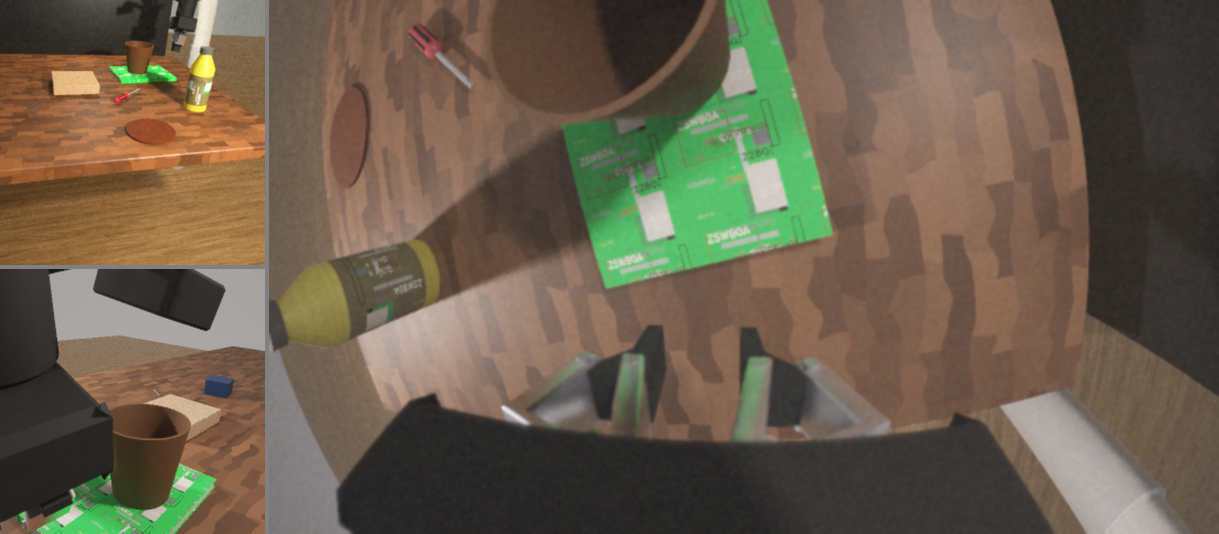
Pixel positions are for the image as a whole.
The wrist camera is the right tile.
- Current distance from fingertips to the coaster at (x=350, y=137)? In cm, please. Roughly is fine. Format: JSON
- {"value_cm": 42}
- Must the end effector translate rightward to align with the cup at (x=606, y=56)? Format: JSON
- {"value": false}
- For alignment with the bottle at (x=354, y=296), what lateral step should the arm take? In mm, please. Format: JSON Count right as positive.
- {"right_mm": -235}
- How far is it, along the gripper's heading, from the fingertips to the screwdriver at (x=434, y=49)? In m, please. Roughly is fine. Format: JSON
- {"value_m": 0.12}
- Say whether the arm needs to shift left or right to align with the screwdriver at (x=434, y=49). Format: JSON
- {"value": "left"}
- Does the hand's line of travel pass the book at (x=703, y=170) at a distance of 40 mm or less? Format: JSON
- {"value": false}
